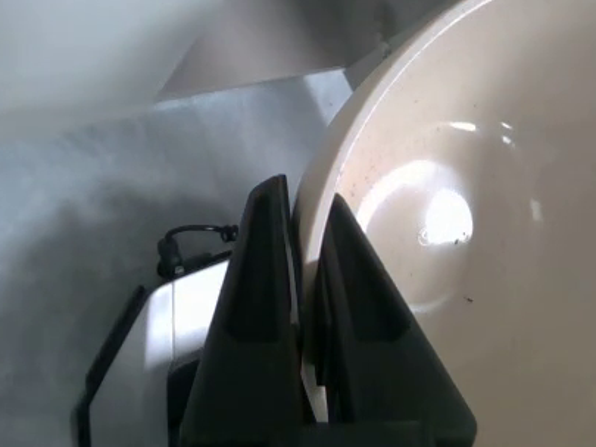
Question: Please report the distance between the lens and the surface at 137,249. No need to be exact.
Answer: around 29 inches

Question: is the surface at 69,8 nearer to camera compared to the surface at 96,125
Answer: yes

Question: Looking at this photo, what's the depth of the surface at 114,181? No need to be exact.
Answer: around 29 inches

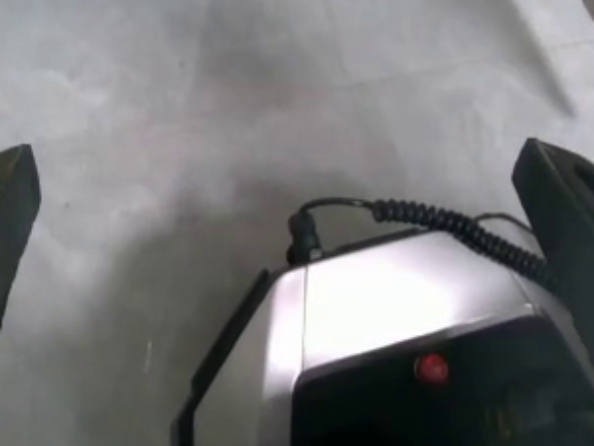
Question: Please report the distance between the lens and the surface at 174,411. No need to be exact.
Answer: around 30 inches

Question: is the surface at 10,97 nearer to camera compared to the surface at 399,275
Answer: no

Question: Looking at this photo, what's the depth of the surface at 255,62? No need to be exact.
Answer: around 34 inches

